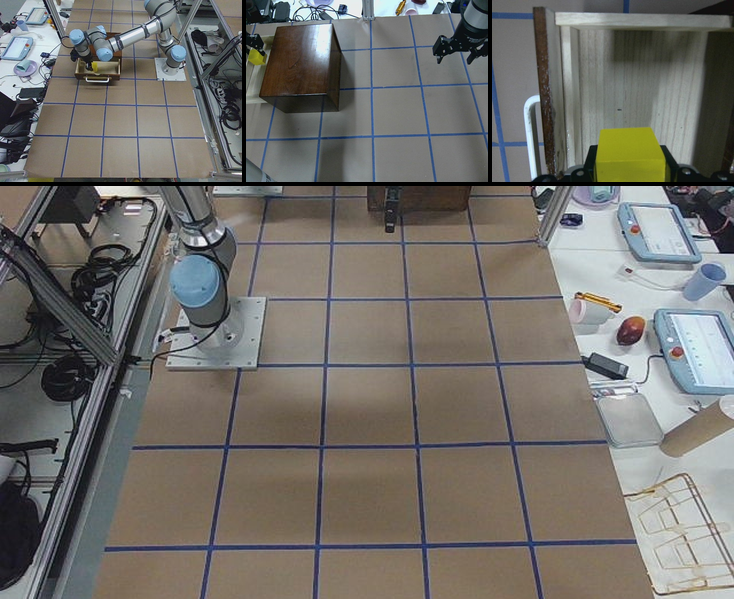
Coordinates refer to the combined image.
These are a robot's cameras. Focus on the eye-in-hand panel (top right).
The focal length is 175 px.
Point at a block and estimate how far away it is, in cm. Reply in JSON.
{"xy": [630, 157], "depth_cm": 12.8}
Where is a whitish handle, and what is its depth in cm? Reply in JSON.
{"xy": [529, 136], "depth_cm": 19.0}
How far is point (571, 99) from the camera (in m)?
0.178
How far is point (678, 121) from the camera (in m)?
0.236
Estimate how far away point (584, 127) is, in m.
0.230
